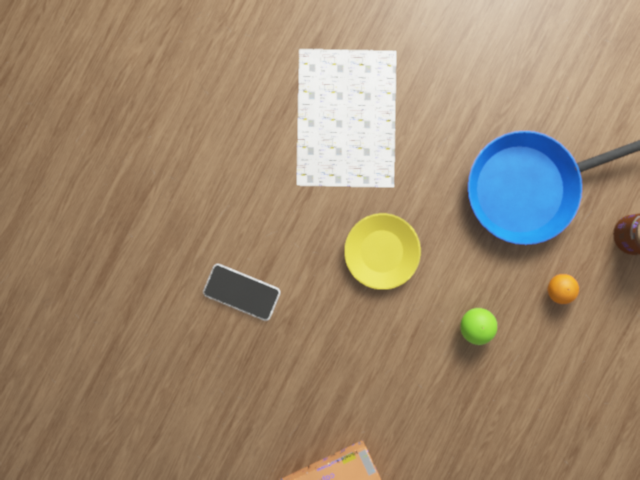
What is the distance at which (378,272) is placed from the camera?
1637mm

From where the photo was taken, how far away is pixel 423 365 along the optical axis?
163.5cm

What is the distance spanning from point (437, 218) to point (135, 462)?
32.78 inches

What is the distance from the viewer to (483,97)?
1655 mm

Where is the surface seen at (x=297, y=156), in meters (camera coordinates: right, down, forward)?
(-0.049, -0.181, 1.649)

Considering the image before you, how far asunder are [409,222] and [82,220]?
0.706 metres

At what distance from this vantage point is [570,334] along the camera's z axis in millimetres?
1638

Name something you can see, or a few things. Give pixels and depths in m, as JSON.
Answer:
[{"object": "plate", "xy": [382, 251], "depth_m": 1.639}, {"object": "pan", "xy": [530, 185], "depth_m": 1.645}]

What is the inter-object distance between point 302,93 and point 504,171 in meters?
0.469

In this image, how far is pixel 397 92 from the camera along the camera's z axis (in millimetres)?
1655

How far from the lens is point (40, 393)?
64.19 inches

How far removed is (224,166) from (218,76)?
19.7cm

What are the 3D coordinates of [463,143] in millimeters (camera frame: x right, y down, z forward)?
(311, -209, 1652)

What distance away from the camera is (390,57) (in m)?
1.658

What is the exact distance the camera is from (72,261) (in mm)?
1640
